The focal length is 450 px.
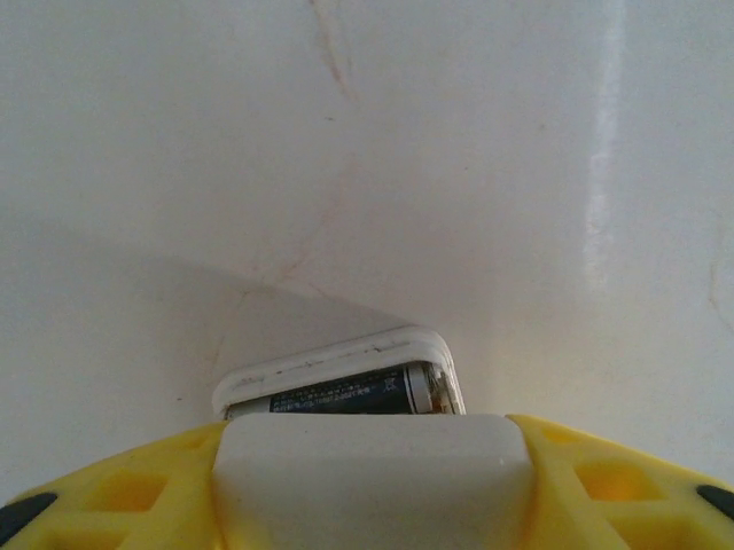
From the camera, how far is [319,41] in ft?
0.237

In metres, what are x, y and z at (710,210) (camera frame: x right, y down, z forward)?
(0.066, -0.012, 0.086)

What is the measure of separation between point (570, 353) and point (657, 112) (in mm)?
51

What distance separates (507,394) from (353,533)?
0.158ft

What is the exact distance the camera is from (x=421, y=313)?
0.093 meters

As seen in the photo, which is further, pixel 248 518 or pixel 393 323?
pixel 393 323

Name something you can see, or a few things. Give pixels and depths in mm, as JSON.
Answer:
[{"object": "open remote", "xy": [333, 363], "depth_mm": 94}]

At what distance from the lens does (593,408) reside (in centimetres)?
10.5

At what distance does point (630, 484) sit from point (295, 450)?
0.171 ft

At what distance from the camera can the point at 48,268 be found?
0.086 metres

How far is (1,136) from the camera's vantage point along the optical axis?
7.6 cm

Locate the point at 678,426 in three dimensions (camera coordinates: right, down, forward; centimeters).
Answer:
(7.6, 3.7, 10.9)

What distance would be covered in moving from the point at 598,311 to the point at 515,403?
0.092 feet

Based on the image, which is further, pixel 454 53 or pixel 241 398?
pixel 241 398

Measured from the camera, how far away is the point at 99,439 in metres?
0.104

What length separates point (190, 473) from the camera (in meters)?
0.069

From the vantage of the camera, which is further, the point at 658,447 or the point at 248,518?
the point at 658,447

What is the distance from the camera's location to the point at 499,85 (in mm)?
76
